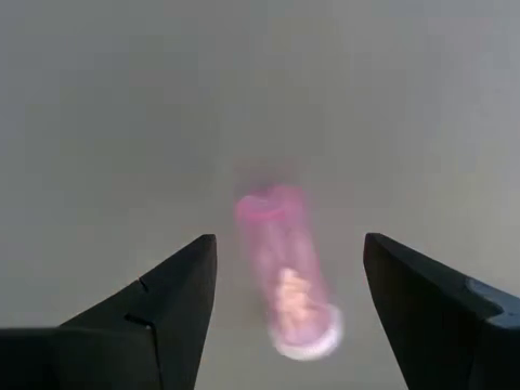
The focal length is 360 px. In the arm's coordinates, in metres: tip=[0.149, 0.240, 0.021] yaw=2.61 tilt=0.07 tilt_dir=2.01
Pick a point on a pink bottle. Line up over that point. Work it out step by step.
Pink bottle: pixel (287, 270)
Spot straight below the gripper: (291, 222)
Gap right in the picture ≈ -0.002 m
Gap up in the picture ≈ -0.017 m
Picture right, in the arm's axes = (cos(yaw), sin(yaw)) = (cos(2.61), sin(2.61)) = (-0.862, 0.507)
Picture up, in the arm's axes = (-sin(yaw), cos(yaw)) = (-0.507, -0.862)
Move = gap right × picture right + gap up × picture up = -0.002 × (-0.862, 0.507) + (-0.017) × (-0.507, -0.862) = (0.010, 0.014) m
Target = tip + move = (0.149, 0.240) + (0.010, 0.014) = (0.159, 0.254) m
Distance to move = √(0.010² + 0.014²) = 0.017 m
Lined up before moving (within 0.02 m)? 0.017 < 0.02, so yes
